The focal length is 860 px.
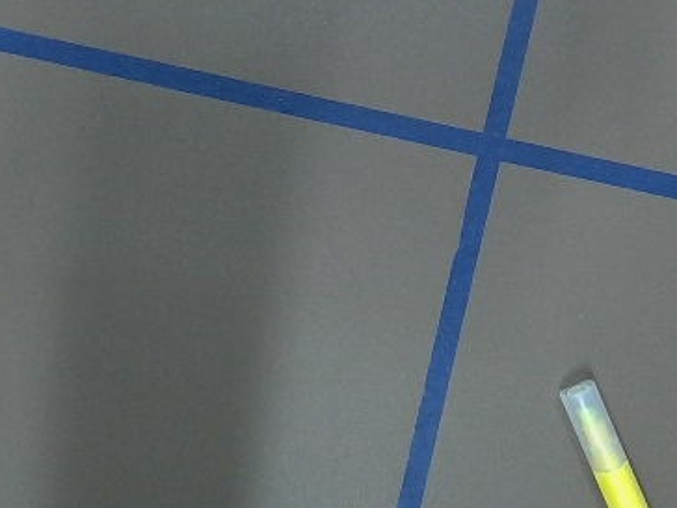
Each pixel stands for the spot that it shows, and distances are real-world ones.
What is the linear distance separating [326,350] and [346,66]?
122mm

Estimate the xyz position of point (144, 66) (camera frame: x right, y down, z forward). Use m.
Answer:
(-0.083, -0.080, 0.364)

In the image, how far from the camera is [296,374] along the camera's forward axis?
37.1 cm

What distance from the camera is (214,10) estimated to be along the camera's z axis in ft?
1.189

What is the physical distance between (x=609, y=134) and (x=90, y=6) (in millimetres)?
228

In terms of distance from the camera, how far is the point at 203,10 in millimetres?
363

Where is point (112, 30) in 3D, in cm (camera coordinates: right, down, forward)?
(-9.6, -9.5, 36.4)

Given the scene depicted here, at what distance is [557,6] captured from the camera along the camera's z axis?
1.181 feet

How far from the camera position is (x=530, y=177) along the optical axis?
36.5 cm

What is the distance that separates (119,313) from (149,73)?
0.104 meters

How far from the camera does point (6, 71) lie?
1.199ft

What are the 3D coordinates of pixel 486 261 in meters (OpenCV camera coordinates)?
(0.063, 0.003, 0.367)

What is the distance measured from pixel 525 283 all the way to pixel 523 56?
0.097m

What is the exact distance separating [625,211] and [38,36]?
10.30 inches

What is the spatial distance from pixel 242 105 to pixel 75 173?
78mm

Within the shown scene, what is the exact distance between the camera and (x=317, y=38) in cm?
36.3

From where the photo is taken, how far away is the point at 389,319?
36.9cm

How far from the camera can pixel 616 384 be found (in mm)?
370
